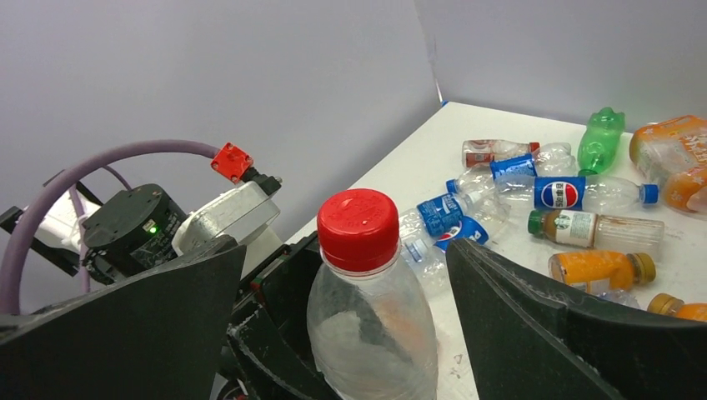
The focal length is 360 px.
[request] Looking at this photo, what's the depth of the spot at (473,129)? Round it. Say it as you would aloud.
[reply] eighty-eight centimetres
[request] How far back from the lens is the spot at (518,307)? Round it. Say it as you would aloud.
[reply] nine centimetres
[request] The spot at (623,278) further away than the spot at (468,244)? (Y/N)
[reply] Y
[request] How distant is the spot at (473,129) from the spot at (566,382)? Round it. Say it as you would aloud.
[reply] eighty-eight centimetres
[request] Work out how far the spot at (566,382) is from the camera's viewpoint. Round it. Say it as you would aloud.
[reply] seven centimetres
[request] For my depth test, please say which of the spot at (86,227) and the spot at (628,297) is the farther object.
[reply] the spot at (628,297)
